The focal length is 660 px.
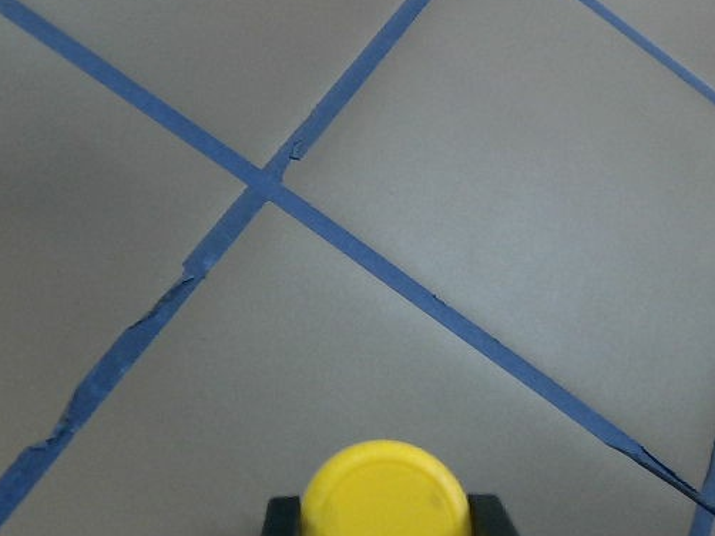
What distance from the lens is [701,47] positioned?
42.3 centimetres

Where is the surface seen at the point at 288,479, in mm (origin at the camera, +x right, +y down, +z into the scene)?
(-25, 76, 235)

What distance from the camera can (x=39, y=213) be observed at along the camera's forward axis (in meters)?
0.241

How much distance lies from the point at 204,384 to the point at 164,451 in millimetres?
27

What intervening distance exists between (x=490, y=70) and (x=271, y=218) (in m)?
0.154

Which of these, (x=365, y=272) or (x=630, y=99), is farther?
(x=630, y=99)

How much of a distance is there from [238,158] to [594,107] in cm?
20.3

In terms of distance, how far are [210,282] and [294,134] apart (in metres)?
0.081

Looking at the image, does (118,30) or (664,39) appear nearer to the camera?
(118,30)

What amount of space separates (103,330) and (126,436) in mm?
39

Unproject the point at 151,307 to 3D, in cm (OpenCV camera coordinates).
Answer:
(-7.6, 1.4, 24.2)

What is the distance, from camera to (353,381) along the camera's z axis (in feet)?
0.847

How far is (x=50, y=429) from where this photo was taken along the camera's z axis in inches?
8.42

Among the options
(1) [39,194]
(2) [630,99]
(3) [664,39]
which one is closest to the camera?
(1) [39,194]

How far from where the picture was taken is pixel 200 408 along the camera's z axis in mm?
234

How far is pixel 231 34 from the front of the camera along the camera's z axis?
11.89 inches

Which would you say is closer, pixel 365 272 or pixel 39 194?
pixel 39 194

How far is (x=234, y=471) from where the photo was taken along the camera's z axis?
9.03 inches

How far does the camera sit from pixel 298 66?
0.309 m

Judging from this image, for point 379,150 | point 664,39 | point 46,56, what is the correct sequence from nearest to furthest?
point 46,56
point 379,150
point 664,39

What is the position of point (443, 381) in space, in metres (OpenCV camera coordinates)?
(0.035, 0.047, 0.272)

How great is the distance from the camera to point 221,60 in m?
0.295

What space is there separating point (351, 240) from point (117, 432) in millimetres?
121
